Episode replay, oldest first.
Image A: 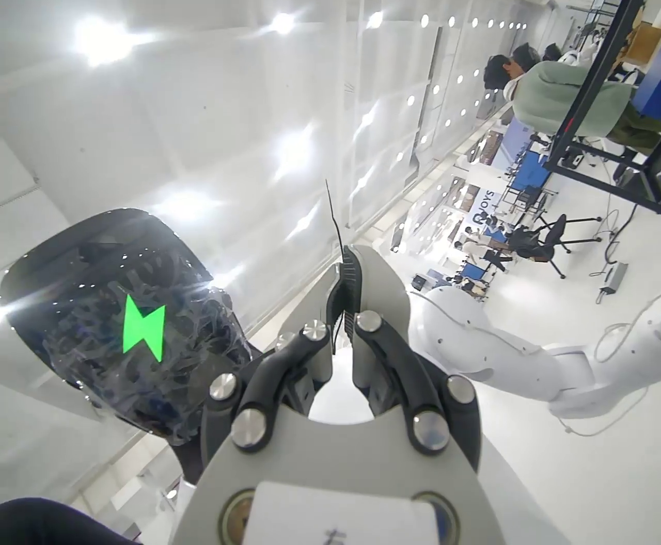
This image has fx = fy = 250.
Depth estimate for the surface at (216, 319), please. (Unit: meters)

0.235 m

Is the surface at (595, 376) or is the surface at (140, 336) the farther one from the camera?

the surface at (595, 376)

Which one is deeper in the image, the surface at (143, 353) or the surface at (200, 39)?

the surface at (200, 39)

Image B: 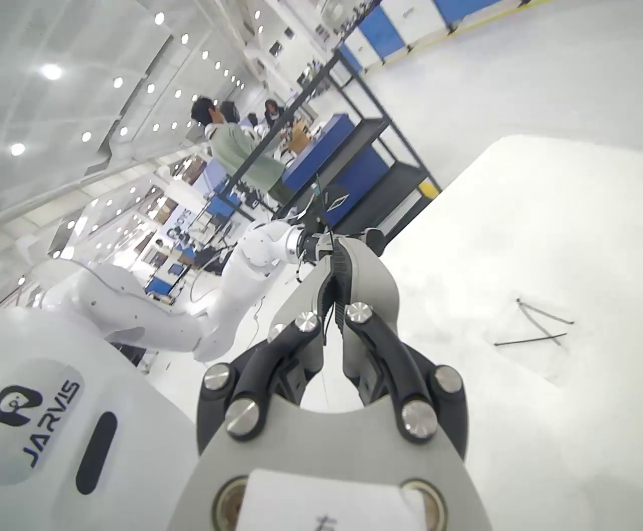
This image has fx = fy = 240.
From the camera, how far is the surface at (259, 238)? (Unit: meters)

0.487 m

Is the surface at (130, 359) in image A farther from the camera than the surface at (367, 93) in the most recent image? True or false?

false

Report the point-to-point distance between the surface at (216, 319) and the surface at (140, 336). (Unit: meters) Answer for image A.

0.064 m

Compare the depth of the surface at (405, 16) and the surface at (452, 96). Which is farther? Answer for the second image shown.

the surface at (405, 16)

